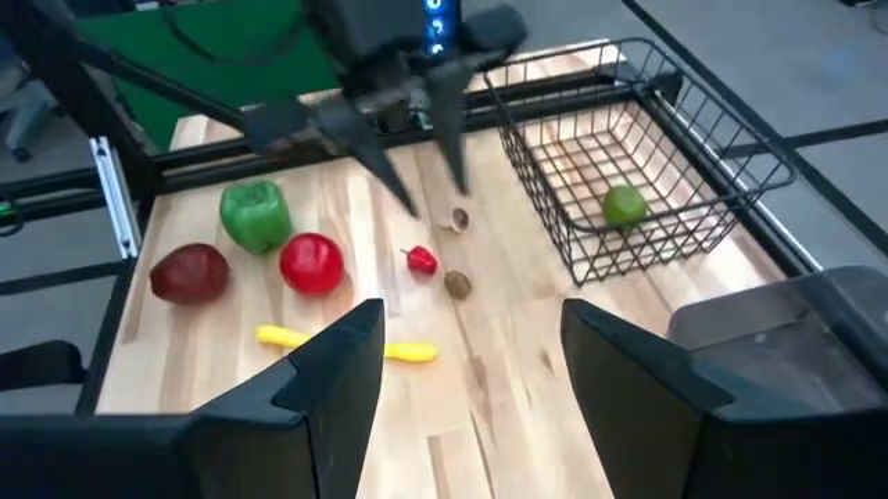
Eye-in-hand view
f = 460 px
Depth-wise, along the approach, the red tomato seen at [312, 269] lies in front of the fingers by 13.4 inches.
Horizontally, the red tomato seen at [312, 269] is offset from the gripper to the left.
